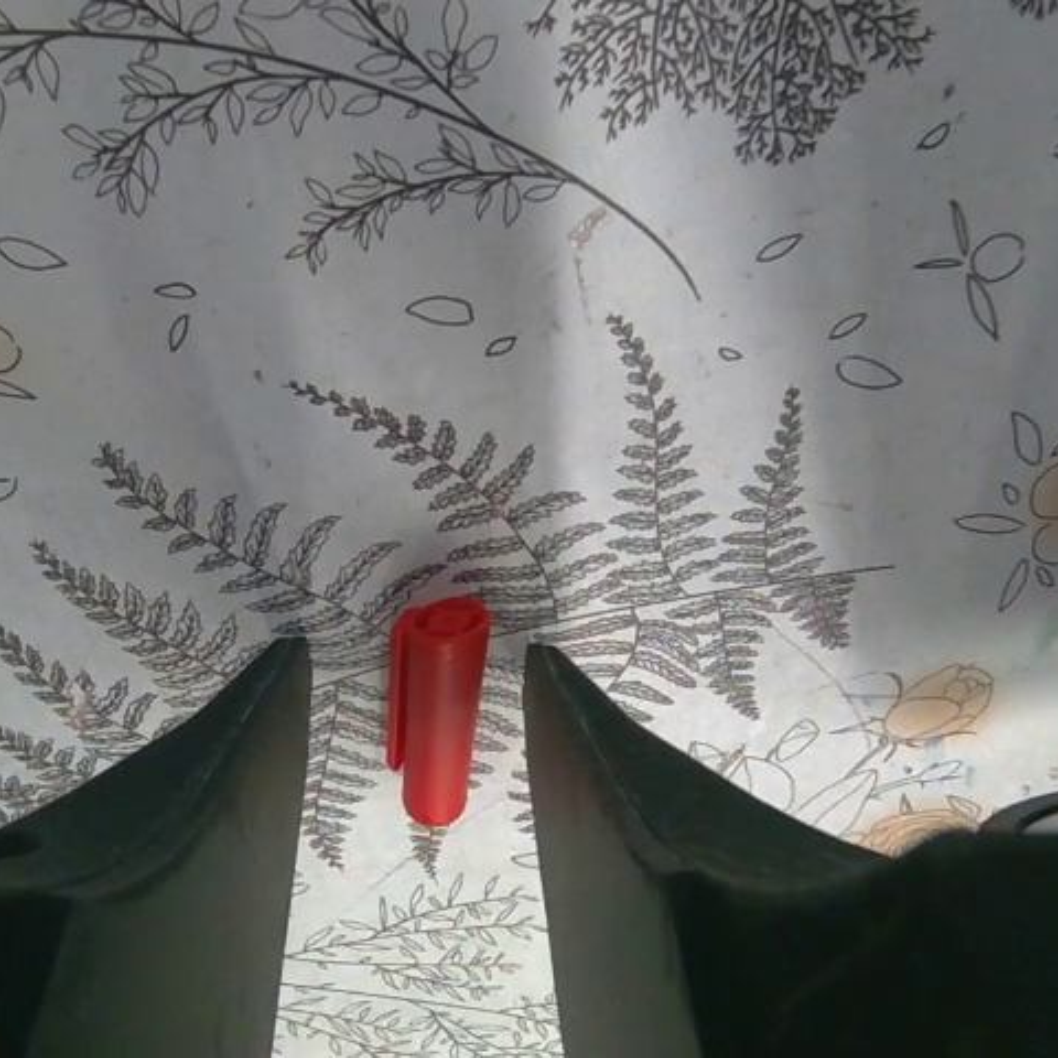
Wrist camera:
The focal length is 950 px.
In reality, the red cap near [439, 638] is 0.014 m wide.
